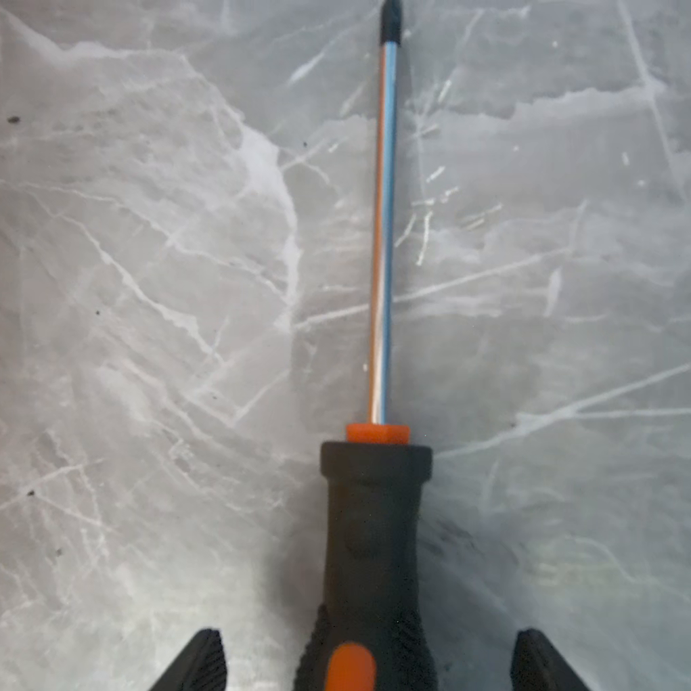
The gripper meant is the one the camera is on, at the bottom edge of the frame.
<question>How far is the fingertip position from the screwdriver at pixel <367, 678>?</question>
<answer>6 mm</answer>
